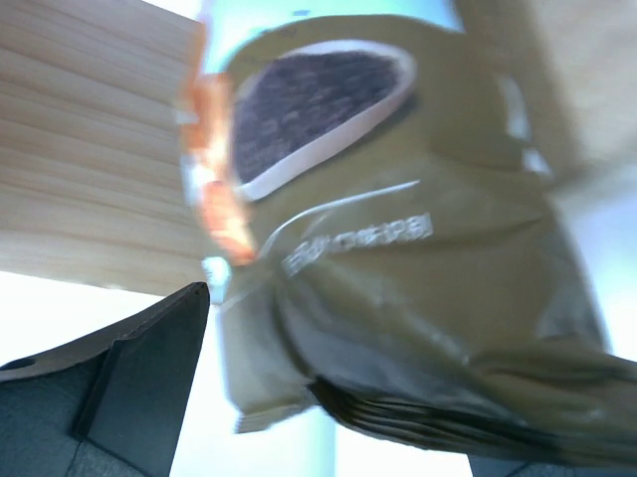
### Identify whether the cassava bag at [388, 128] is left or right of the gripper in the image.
Looks like right.

